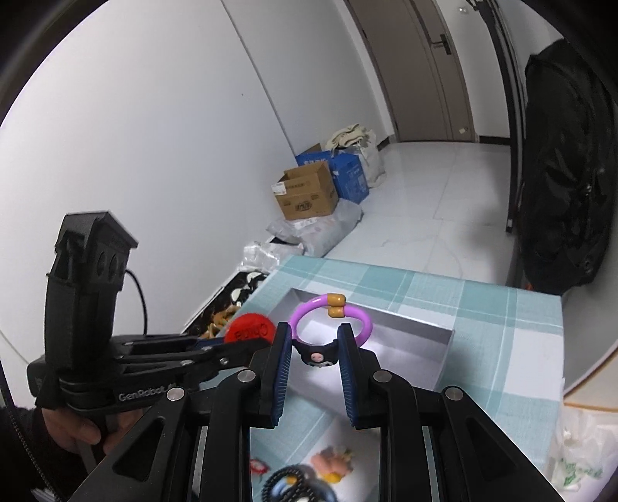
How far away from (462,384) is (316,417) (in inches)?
5.73

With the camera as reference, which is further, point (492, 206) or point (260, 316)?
point (492, 206)

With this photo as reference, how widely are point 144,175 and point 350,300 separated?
2.989 ft

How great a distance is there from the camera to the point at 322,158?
1.186m

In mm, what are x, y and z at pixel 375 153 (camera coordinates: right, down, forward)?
(399, -757, 1414)

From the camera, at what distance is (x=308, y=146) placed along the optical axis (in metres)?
1.349

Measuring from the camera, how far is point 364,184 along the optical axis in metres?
1.373

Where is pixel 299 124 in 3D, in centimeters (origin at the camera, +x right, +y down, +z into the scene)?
(-9.3, -87.1, 125.9)

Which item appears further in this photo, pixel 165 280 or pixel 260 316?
pixel 165 280

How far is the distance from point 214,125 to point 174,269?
0.670 meters

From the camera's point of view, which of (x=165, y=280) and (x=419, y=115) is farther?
(x=419, y=115)

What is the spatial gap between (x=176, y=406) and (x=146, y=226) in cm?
96.8

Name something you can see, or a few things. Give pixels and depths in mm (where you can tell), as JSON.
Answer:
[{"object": "box", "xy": [410, 344], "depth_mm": 210}, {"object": "purple ring bracelet", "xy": [366, 329]}]

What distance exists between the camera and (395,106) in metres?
1.874

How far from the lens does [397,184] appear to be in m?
1.420

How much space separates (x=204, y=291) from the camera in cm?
102.8

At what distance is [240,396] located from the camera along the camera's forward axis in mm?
66

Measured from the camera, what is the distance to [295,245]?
1.180 m
